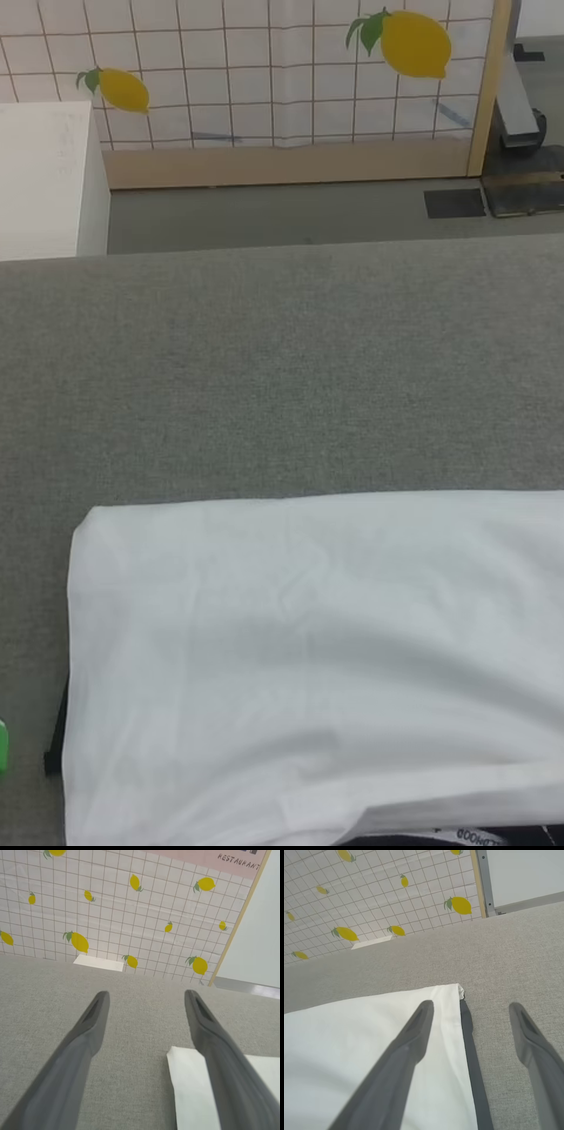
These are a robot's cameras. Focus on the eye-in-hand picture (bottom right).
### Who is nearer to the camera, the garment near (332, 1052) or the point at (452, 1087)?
point at (452, 1087)

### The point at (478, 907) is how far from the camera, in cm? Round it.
78

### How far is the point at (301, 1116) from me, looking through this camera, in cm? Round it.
22

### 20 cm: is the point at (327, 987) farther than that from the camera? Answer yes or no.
Yes

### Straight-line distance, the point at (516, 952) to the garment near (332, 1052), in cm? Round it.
28

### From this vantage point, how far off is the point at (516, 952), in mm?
267

